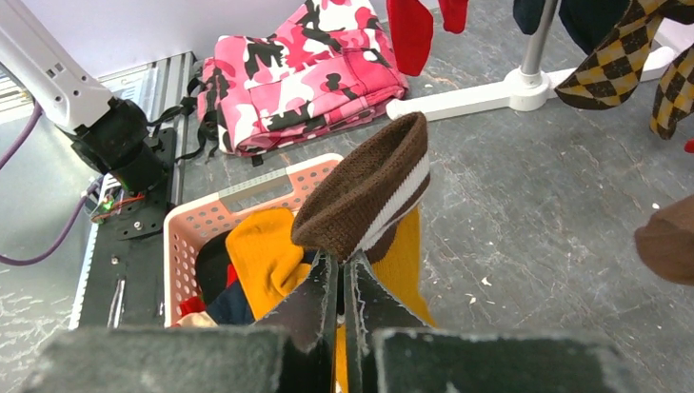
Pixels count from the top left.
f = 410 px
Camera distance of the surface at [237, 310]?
407 mm
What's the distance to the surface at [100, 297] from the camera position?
505 mm
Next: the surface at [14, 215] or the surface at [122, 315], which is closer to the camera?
The surface at [122, 315]
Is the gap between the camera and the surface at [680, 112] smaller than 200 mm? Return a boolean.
False
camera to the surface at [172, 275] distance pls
412 mm
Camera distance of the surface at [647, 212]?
437 mm
